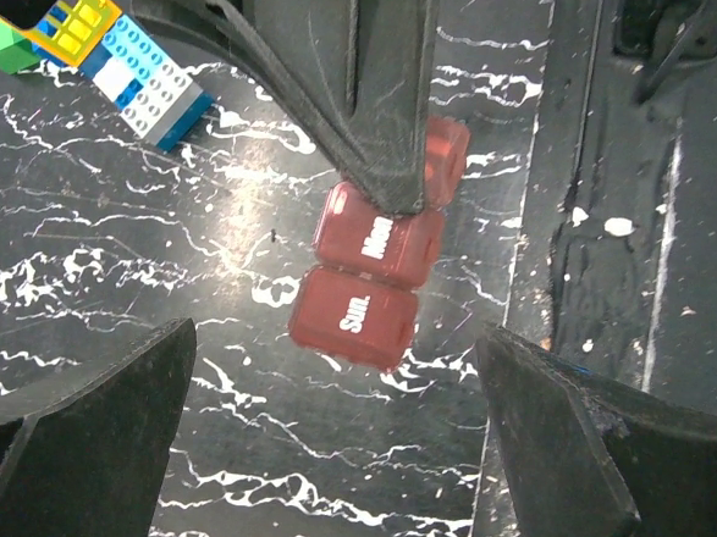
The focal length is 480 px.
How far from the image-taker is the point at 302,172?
1.316ft

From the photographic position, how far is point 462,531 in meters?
0.352

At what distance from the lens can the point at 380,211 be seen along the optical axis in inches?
6.12

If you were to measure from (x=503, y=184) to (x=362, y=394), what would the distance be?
19.6 centimetres

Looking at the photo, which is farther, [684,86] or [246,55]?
[684,86]

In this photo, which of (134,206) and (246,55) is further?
(134,206)

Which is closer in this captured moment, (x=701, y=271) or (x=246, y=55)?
(x=246, y=55)

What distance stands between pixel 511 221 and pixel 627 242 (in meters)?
0.083

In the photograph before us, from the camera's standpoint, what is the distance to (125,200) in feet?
1.406

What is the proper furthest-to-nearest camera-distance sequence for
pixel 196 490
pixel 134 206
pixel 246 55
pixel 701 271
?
pixel 134 206, pixel 196 490, pixel 701 271, pixel 246 55

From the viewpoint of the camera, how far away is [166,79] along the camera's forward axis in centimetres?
38.8

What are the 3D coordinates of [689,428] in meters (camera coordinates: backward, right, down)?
(-0.066, 0.045, 0.022)

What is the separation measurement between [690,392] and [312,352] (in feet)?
0.894

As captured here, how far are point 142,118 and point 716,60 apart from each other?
439 millimetres

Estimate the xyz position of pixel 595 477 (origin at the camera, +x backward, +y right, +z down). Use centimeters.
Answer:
(-7.9, 3.9, 3.5)

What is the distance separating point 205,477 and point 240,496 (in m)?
0.033

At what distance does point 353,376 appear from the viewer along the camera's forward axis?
377 millimetres

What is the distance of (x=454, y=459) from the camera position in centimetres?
35.8

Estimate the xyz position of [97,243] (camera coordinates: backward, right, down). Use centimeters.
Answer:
(-43.0, -24.1, -2.3)

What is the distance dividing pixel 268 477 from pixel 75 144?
0.355 metres

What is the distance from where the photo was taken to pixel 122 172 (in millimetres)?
432

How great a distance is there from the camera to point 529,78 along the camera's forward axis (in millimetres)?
376

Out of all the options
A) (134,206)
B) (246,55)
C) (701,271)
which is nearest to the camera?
(246,55)
